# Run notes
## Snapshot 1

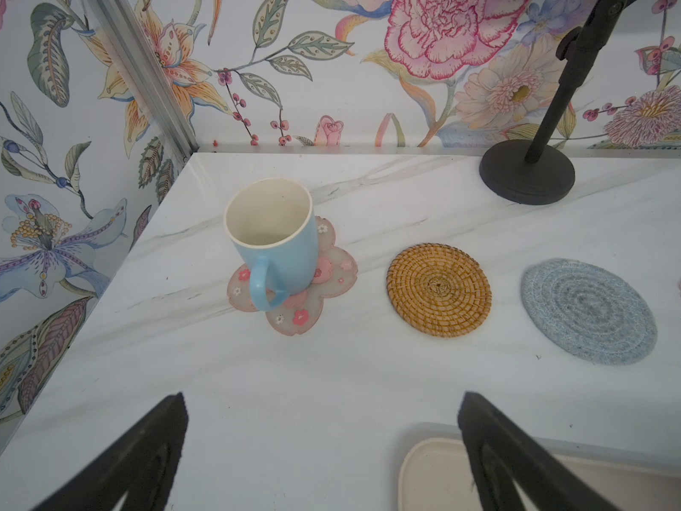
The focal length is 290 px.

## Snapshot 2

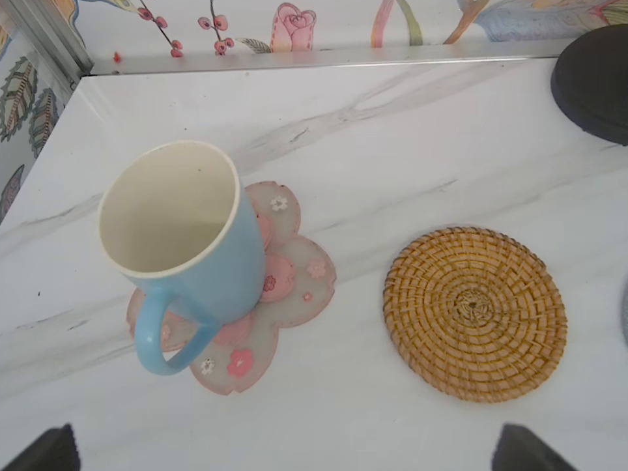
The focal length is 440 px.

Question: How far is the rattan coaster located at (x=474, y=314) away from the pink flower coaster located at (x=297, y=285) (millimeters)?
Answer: 117 millimeters

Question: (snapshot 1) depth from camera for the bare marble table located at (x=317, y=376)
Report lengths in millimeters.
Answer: 280 millimeters

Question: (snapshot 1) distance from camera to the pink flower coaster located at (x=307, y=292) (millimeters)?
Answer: 330 millimeters

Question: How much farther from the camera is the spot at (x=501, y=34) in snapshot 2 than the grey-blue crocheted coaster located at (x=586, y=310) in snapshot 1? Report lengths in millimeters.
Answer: 125 millimeters

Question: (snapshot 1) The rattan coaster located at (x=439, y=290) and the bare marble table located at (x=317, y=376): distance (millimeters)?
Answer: 154 millimeters

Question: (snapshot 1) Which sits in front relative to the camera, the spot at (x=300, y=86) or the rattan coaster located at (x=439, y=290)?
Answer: the rattan coaster located at (x=439, y=290)

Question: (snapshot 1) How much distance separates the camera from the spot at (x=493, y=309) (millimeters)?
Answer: 309 millimeters

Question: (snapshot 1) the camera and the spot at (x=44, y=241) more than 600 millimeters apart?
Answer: no

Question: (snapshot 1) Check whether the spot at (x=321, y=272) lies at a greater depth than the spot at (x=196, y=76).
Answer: no

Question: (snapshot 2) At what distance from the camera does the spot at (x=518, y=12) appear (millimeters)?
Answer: 403 millimeters

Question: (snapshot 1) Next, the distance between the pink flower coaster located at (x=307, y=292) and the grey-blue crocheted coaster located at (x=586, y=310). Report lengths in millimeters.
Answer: 280 millimeters

